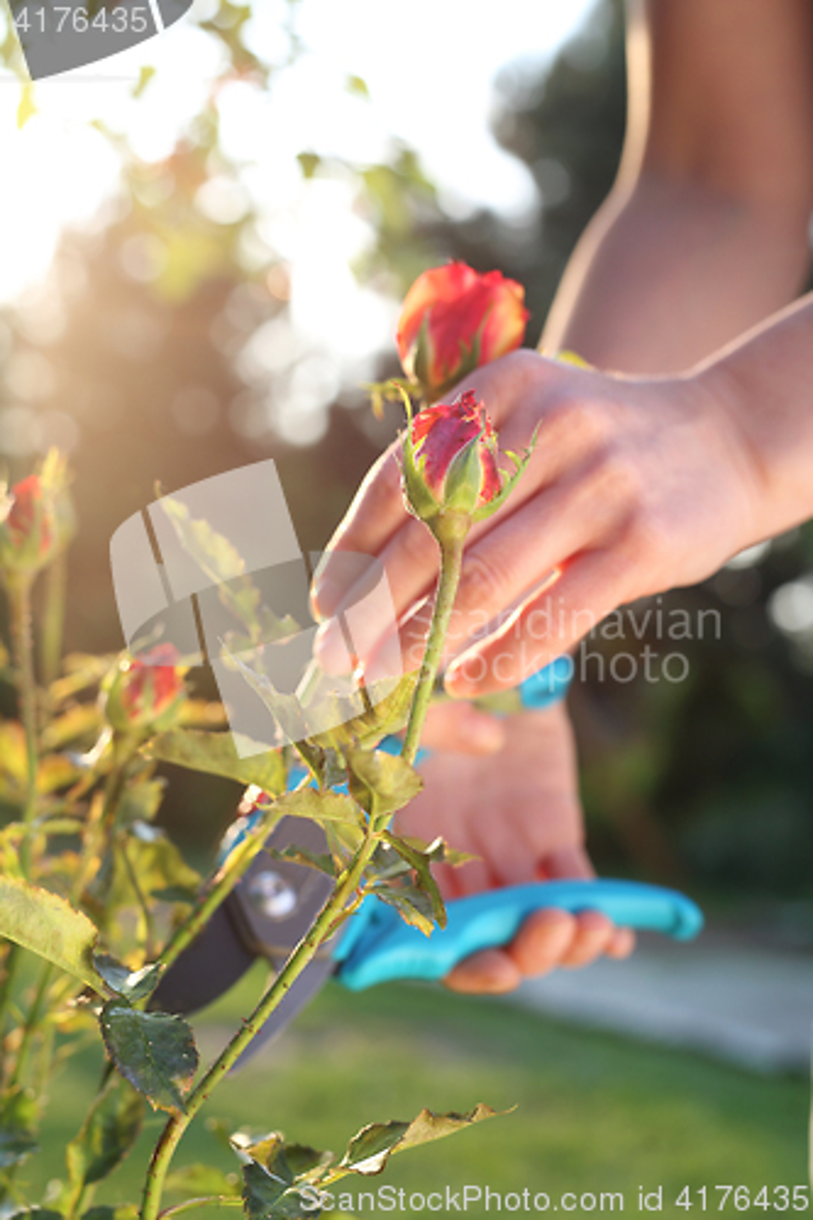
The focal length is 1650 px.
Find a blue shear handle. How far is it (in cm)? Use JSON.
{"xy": [499, 925], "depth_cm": 63.9}
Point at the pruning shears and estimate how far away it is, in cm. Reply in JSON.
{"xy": [377, 923], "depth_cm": 59.4}
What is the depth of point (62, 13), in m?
0.54
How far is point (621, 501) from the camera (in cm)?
50.9
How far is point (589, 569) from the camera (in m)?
0.51
